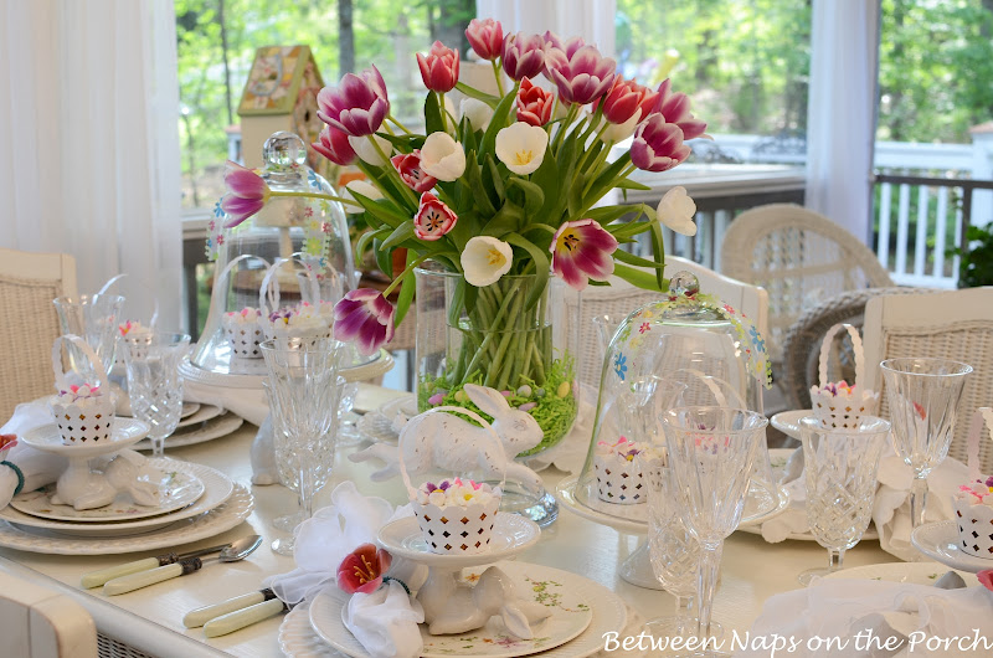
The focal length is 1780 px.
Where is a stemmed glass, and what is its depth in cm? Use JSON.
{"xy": [711, 483], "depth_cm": 161.6}
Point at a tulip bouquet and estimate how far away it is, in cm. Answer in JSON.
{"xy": [500, 194], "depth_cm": 199.7}
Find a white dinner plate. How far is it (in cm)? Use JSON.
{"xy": [122, 504], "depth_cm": 200.6}
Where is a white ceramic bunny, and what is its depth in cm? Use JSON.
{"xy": [463, 441], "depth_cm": 194.6}
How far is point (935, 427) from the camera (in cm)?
186.7
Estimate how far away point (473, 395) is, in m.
1.973
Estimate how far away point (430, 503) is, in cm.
166.4
